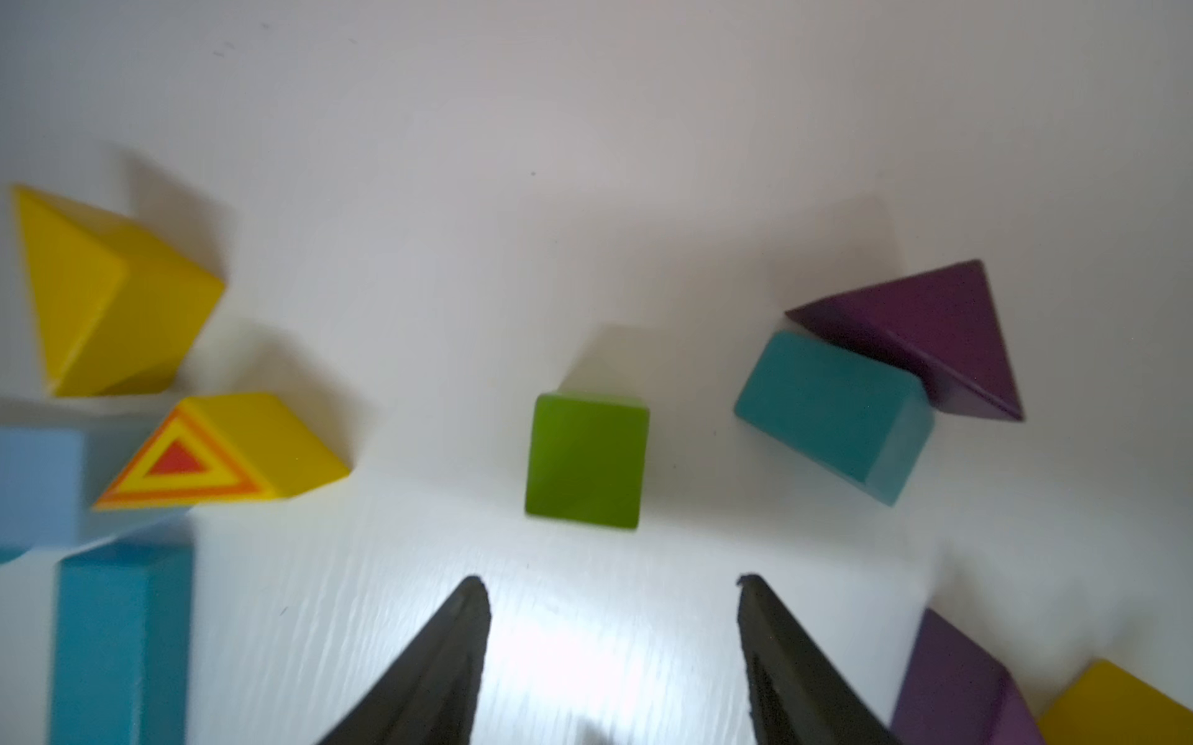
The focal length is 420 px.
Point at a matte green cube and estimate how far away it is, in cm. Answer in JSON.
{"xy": [585, 462], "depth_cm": 10.7}
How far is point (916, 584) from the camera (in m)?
0.13
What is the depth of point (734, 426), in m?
0.14
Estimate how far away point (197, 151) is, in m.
0.14
